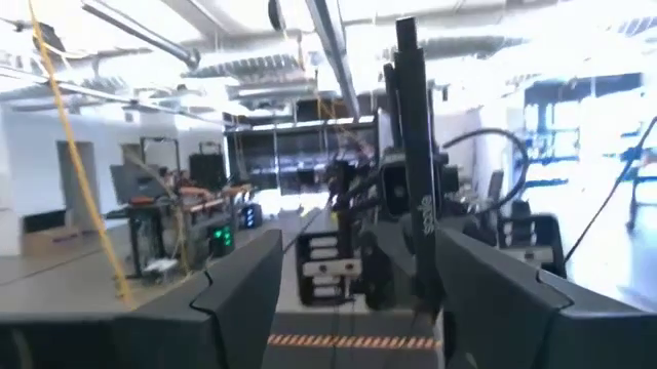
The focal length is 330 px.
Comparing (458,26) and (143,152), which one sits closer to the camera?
(458,26)

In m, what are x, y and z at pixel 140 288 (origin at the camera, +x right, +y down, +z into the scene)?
(-2.277, 1.201, 3.926)

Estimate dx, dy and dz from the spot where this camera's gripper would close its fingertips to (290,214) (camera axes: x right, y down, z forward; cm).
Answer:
(-71.6, 44.2, 559.4)

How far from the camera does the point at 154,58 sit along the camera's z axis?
425.9cm

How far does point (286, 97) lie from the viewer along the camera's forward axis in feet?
17.487

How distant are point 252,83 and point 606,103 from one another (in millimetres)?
4887

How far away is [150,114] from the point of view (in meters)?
5.294

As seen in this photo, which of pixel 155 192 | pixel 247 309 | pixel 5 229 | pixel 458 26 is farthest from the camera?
pixel 5 229

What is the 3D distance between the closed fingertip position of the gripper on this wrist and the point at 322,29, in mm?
2815

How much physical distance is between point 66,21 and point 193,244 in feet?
9.867

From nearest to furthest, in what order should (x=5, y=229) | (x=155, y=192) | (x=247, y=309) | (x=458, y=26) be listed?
(x=247, y=309) < (x=458, y=26) < (x=155, y=192) < (x=5, y=229)

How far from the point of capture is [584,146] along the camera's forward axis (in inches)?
178.98

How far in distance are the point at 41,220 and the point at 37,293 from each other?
6.037 feet

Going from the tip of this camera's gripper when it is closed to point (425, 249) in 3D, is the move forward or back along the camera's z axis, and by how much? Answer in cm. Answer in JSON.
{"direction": "forward", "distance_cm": 4.3}

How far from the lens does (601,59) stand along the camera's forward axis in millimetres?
4121

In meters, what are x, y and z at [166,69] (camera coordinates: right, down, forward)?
(-2.205, -1.594, 4.423)

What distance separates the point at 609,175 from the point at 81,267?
7.415 metres

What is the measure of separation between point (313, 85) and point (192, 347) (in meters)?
5.098

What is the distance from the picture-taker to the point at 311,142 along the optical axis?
5.566m

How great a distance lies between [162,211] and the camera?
4284mm

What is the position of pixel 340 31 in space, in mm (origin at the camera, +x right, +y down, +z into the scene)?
(75, -1290, 2723)

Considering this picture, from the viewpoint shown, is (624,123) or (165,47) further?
(624,123)

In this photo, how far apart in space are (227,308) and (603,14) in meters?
4.605

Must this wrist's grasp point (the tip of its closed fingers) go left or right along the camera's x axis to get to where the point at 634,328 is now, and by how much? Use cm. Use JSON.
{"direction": "right", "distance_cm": 3.1}

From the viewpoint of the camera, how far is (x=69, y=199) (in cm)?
540.7

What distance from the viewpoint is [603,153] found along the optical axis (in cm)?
445.4

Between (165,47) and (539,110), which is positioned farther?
(539,110)
